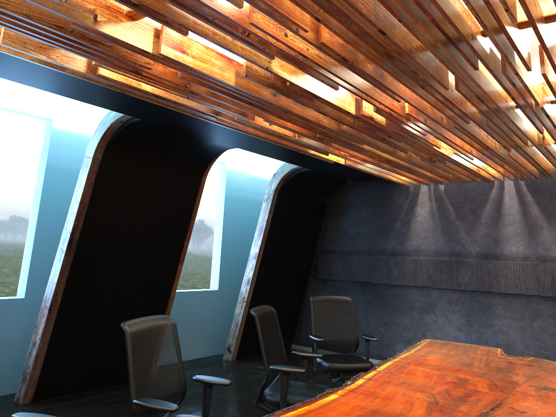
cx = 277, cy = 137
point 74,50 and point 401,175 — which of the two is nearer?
point 74,50

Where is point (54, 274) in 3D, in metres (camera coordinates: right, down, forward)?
(-2.48, 1.52, 5.28)

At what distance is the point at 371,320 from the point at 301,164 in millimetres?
3105

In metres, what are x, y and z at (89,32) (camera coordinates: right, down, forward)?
(-1.12, -0.62, 2.83)

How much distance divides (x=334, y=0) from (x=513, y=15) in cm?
91

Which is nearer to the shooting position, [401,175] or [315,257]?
[401,175]

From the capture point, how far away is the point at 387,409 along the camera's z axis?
113 inches

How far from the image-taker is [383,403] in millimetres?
2988

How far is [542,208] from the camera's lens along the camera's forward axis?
6.90 metres

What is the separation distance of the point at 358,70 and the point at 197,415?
410 centimetres

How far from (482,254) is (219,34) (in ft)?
19.9

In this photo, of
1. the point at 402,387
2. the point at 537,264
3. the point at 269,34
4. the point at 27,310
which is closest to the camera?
the point at 269,34

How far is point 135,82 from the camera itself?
146 inches

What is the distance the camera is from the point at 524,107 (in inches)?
151

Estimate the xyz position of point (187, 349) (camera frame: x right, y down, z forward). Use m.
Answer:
(-1.44, 3.38, 7.56)

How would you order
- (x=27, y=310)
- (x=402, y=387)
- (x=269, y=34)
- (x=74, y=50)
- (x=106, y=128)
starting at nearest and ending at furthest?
(x=269, y=34) < (x=74, y=50) < (x=402, y=387) < (x=106, y=128) < (x=27, y=310)

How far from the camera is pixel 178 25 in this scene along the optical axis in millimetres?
2718

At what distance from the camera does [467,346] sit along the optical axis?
16.9ft

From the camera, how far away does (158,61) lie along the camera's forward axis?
321 cm

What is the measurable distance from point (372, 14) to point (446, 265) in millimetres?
6056

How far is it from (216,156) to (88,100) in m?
2.28

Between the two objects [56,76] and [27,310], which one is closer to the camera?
[56,76]

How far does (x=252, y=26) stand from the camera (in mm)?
2708
